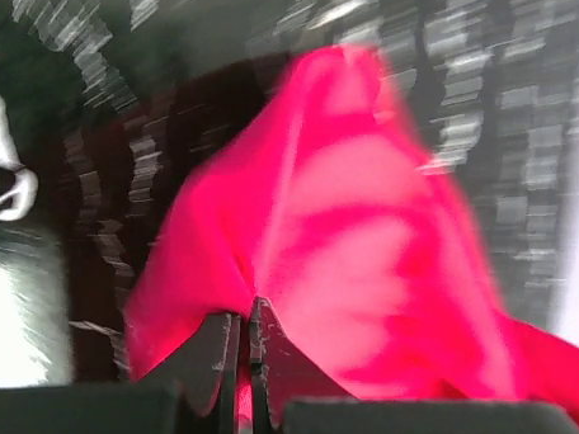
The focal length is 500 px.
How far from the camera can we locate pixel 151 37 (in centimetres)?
21.3

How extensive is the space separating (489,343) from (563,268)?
34.2cm

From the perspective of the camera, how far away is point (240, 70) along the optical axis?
0.808 feet

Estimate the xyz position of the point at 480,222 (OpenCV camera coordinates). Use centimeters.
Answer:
(16.3, 0.5, 43.6)

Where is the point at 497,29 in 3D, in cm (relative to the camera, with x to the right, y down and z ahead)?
(15.8, -14.3, 39.6)

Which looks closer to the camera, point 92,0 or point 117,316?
point 92,0

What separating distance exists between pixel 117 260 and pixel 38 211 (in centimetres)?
4.2

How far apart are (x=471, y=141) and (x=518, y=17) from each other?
0.108 metres

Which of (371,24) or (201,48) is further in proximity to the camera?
(371,24)

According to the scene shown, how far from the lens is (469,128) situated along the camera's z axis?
0.396 metres

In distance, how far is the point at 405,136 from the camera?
342 millimetres

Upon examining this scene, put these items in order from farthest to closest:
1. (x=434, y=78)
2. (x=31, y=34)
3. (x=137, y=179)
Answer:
(x=434, y=78) > (x=137, y=179) > (x=31, y=34)

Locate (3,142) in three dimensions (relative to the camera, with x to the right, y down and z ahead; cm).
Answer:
(-10.8, -2.8, 18.0)

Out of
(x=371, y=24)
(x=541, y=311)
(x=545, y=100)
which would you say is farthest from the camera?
(x=541, y=311)

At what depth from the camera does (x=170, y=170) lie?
230 mm

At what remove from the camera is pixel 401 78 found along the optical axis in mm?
330

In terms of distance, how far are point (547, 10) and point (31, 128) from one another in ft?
1.421

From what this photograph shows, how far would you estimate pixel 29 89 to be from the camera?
0.184m

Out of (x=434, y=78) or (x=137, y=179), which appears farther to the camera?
(x=434, y=78)

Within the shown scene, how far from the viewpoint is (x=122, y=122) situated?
21.1 cm

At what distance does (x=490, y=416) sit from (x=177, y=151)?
8.37 inches

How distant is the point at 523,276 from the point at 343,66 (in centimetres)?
34.5

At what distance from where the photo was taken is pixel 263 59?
25.4 cm
